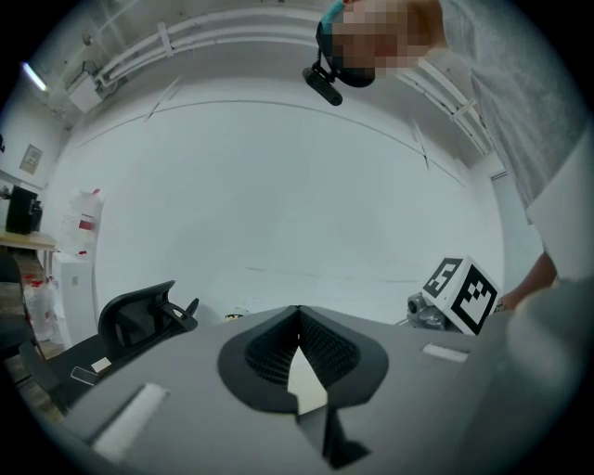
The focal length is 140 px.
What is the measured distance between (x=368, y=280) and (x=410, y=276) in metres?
0.352

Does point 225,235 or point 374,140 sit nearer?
point 225,235

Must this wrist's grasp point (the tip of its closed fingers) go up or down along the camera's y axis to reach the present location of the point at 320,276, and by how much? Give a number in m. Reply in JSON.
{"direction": "down", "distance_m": 0.142}

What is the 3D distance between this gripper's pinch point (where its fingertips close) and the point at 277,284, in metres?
0.552

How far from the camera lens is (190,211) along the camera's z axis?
0.598m

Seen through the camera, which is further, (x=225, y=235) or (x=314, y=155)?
(x=314, y=155)

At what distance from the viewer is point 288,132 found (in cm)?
70.3

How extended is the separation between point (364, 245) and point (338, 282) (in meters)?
0.243

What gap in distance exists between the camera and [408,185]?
804 mm

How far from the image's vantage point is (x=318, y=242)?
0.671 m

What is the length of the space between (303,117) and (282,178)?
475 millimetres

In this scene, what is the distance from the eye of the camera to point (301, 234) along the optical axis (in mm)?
663

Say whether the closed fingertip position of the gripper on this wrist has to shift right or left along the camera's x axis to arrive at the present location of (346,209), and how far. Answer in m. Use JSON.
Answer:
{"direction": "right", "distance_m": 0.256}

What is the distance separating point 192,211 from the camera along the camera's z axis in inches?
23.63

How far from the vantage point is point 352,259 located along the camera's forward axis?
2.265 ft

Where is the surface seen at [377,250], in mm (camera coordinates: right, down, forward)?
(451, 81, 719)

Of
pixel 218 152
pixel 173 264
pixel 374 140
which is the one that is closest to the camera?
pixel 173 264

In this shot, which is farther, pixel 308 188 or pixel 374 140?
pixel 374 140

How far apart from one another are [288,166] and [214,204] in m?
0.417

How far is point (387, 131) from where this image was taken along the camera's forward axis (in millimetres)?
828

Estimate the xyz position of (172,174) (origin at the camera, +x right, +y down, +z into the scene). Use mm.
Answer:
(-700, -343, 594)

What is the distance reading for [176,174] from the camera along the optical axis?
0.598 metres

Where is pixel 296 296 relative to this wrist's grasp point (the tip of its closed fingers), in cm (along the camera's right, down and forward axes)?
(-0.9, 23.4, 52.0)

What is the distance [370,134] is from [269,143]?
710 millimetres

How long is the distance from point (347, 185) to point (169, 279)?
3.528ft

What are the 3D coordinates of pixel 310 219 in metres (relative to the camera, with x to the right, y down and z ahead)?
(0.067, -0.080, 0.676)

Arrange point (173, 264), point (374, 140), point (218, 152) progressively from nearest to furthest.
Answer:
point (173, 264) → point (218, 152) → point (374, 140)
